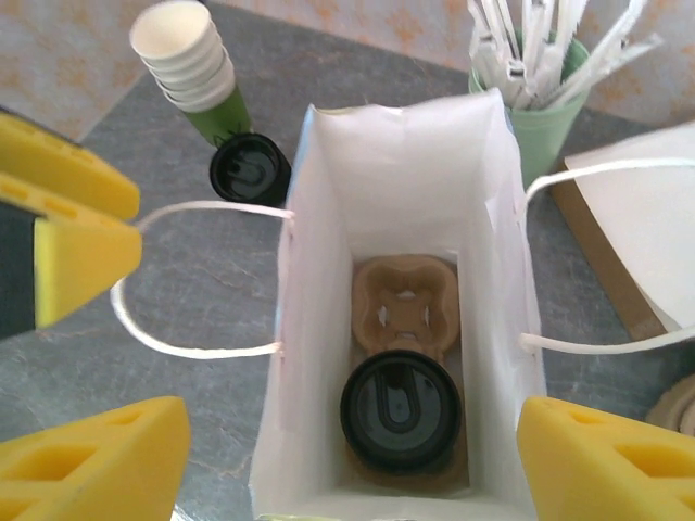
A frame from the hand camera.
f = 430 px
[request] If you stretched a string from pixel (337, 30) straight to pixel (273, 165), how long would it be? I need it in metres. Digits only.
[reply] 0.297
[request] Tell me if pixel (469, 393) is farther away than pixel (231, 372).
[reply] No.
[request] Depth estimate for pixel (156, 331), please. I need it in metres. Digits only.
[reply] 0.493
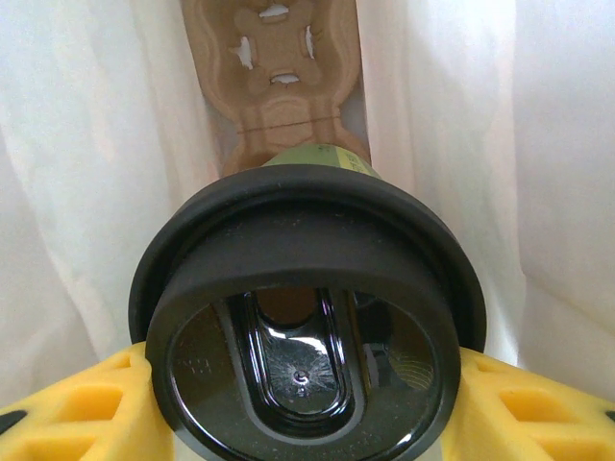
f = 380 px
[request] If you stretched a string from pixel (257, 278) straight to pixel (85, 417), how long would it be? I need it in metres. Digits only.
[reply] 0.036
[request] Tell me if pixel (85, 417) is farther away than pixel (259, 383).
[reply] No.
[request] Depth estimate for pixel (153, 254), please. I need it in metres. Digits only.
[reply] 0.085
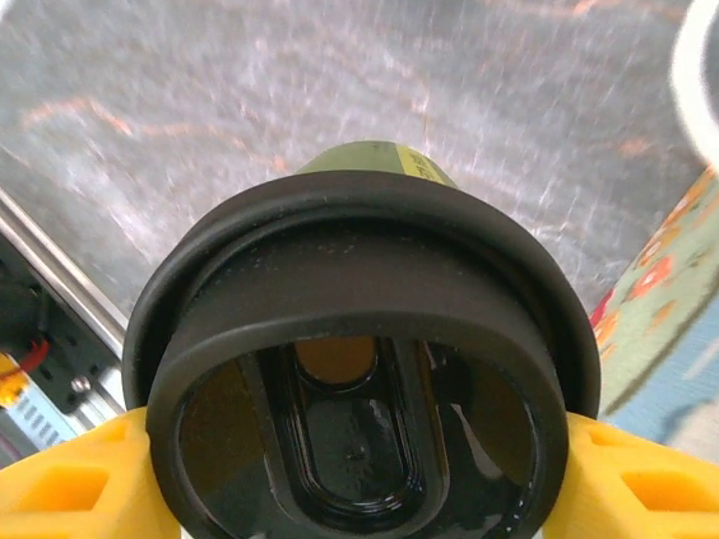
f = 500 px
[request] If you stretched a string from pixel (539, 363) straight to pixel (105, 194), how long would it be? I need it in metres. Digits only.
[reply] 0.464
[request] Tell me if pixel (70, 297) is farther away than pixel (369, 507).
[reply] Yes.
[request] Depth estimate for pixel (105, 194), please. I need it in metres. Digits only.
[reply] 0.452
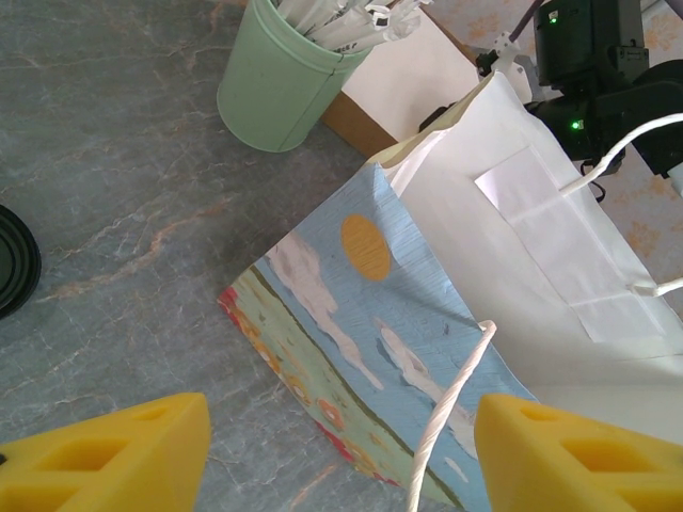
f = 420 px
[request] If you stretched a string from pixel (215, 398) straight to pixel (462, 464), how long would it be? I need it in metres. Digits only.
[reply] 0.216
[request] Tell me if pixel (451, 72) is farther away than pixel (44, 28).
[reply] Yes.
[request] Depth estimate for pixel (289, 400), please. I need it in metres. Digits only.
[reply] 0.387
